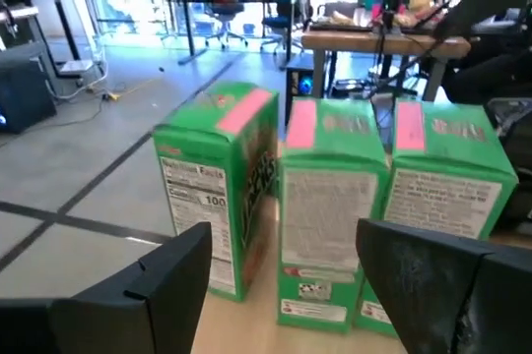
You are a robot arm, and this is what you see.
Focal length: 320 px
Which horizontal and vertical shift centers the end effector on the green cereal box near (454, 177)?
6.7 centimeters to the right / 1.5 centimeters up
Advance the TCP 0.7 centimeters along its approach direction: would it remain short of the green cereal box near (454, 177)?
Yes
